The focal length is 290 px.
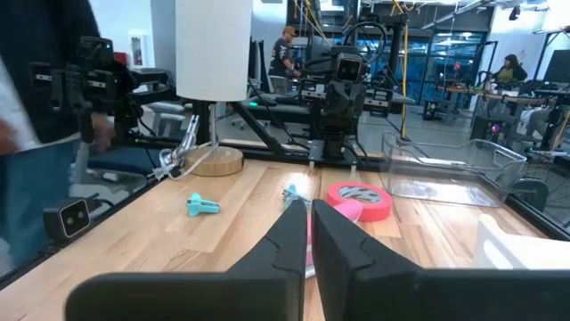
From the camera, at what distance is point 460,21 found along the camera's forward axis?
494.4cm

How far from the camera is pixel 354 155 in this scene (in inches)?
30.19

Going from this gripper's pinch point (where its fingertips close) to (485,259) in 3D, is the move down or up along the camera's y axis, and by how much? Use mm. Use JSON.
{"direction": "down", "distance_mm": 97}

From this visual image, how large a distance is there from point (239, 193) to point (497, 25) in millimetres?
6050

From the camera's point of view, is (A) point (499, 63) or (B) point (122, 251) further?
(A) point (499, 63)

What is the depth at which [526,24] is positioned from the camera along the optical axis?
4549 millimetres

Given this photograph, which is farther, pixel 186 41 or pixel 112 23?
pixel 112 23

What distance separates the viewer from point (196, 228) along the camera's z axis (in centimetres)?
44.8

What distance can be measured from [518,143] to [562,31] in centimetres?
171.6

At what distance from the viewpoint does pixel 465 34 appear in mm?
4963

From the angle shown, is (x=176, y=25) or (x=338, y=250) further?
(x=176, y=25)

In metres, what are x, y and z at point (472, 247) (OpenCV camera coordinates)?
(0.293, 0.130, 0.441)

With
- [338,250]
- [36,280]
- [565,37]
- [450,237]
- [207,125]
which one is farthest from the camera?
[565,37]

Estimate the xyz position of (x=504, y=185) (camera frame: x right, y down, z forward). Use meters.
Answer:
(0.432, 0.045, 0.556)

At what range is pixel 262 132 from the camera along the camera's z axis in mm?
763

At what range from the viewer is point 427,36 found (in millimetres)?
5163

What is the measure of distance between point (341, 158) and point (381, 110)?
20.7 cm

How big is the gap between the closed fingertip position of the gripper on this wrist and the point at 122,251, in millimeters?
371

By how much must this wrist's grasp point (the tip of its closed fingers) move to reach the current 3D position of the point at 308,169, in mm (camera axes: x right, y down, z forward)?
(55, 0, 620)

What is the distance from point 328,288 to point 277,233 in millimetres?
22

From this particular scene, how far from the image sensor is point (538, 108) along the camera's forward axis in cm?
406.4

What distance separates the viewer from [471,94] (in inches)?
200.38

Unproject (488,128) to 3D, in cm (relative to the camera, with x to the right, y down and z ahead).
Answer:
(342.0, -56.0, 474.9)

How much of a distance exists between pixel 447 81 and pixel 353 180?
5.558 meters

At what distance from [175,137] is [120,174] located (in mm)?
903

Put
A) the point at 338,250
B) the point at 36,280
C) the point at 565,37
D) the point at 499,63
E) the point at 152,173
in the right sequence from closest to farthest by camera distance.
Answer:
the point at 338,250 → the point at 36,280 → the point at 152,173 → the point at 565,37 → the point at 499,63

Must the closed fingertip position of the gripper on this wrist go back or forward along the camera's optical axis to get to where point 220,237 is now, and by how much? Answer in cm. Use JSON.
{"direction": "forward", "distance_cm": 32.2}
